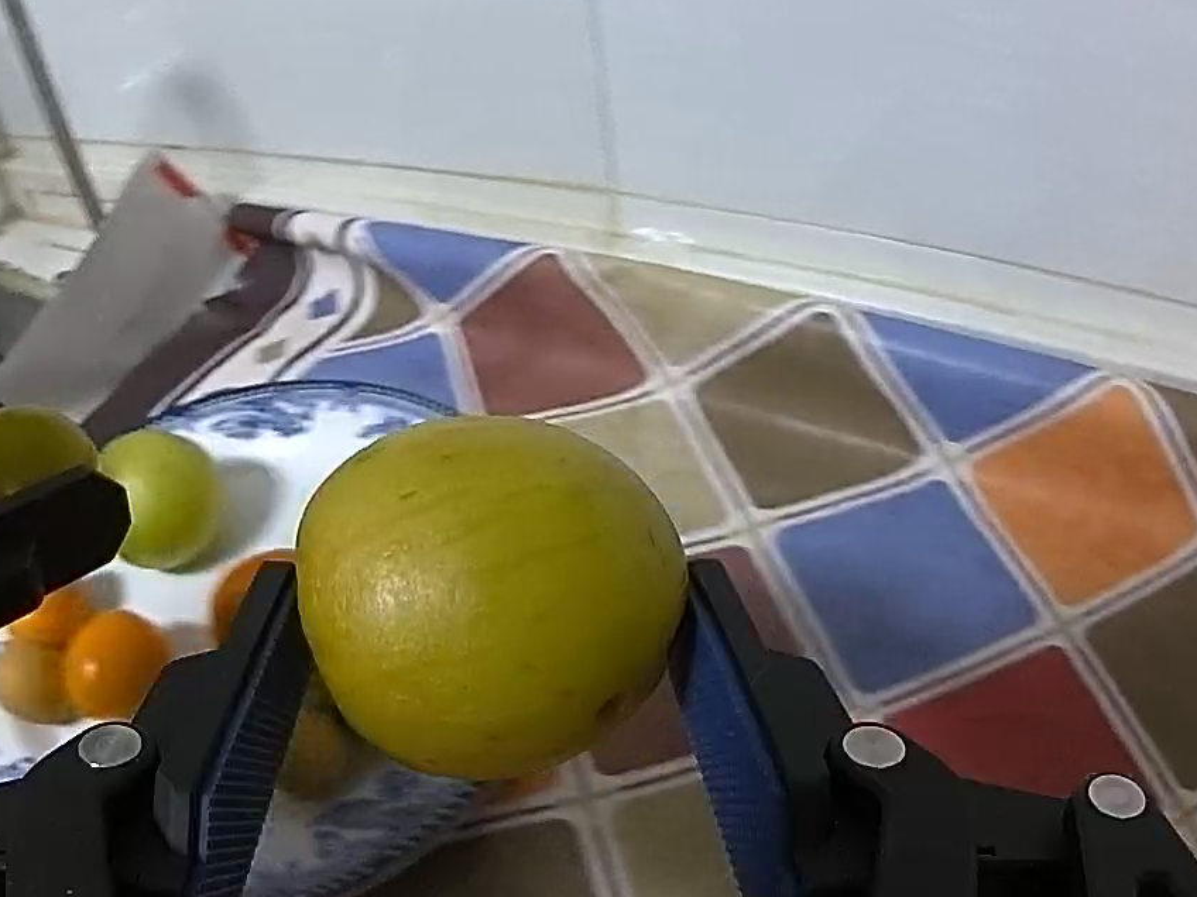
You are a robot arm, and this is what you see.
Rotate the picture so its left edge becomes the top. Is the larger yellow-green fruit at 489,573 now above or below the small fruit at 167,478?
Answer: Below
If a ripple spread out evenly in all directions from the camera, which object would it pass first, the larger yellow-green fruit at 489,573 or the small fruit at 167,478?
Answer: The larger yellow-green fruit
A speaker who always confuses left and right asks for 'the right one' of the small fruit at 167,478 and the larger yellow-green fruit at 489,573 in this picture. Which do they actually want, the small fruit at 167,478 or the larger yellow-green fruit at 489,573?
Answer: The small fruit
